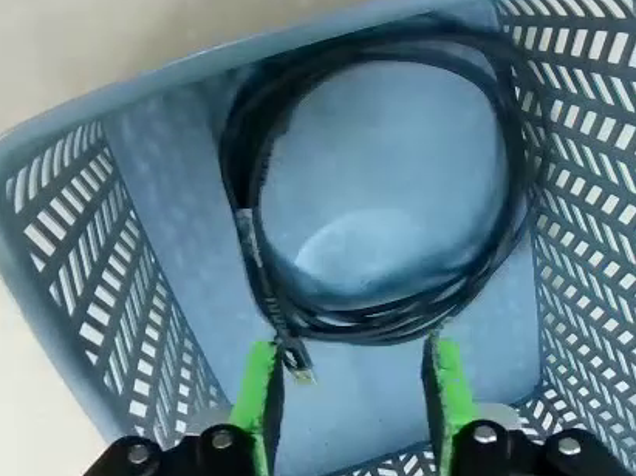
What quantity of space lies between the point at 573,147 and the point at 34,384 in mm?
321

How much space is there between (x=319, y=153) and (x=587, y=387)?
0.678ft

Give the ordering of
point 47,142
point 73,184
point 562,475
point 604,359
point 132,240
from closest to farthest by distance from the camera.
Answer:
point 562,475 → point 47,142 → point 73,184 → point 132,240 → point 604,359

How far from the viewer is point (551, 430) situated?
0.339 m

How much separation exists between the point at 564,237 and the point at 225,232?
0.173 meters

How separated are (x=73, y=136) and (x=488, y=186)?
207 mm

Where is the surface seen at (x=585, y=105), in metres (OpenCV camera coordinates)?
(0.111, -0.055, 0.211)

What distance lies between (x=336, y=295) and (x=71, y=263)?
0.526ft

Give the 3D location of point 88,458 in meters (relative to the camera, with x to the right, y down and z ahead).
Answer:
(-0.153, 0.146, 0.331)

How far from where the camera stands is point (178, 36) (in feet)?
0.779

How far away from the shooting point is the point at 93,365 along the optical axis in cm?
16.7

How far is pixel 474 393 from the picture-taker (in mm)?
357

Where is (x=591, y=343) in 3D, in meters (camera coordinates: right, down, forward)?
(0.148, 0.059, 0.277)

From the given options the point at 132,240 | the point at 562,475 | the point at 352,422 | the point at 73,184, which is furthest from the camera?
the point at 352,422

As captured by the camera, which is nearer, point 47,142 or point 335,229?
point 47,142

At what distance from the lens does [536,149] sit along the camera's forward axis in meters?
0.264

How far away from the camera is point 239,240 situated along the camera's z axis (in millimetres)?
277

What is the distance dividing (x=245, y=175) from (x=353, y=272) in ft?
0.275

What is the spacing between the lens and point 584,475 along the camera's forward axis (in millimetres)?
87

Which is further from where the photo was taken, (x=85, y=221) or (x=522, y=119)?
(x=522, y=119)

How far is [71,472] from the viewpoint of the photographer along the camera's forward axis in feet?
1.100

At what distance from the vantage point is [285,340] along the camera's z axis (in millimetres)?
303

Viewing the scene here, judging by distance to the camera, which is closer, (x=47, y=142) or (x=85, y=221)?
(x=47, y=142)
